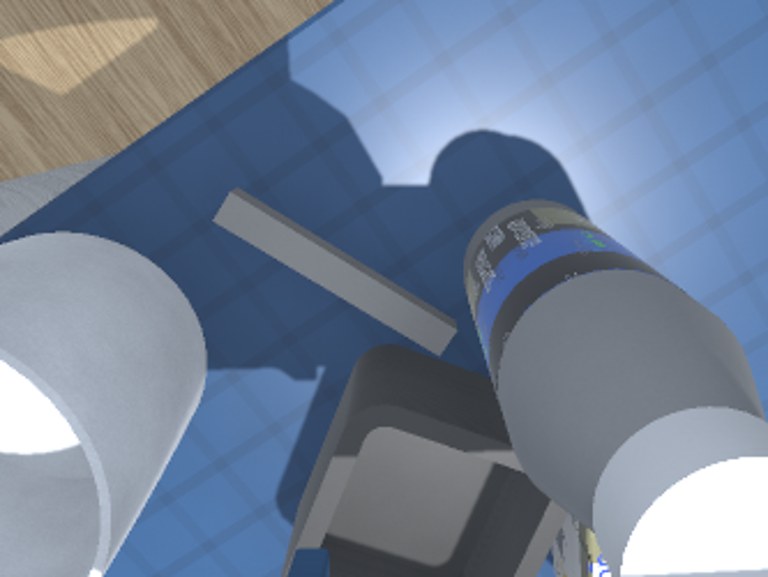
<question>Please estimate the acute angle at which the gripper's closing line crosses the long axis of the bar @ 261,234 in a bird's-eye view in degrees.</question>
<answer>about 33 degrees</answer>
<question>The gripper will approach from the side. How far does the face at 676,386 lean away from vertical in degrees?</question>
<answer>about 19 degrees</answer>
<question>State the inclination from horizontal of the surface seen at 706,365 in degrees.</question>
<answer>about 71 degrees</answer>
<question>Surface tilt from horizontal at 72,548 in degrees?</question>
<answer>about 89 degrees</answer>
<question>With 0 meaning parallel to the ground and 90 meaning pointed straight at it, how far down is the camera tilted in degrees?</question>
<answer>about 73 degrees</answer>
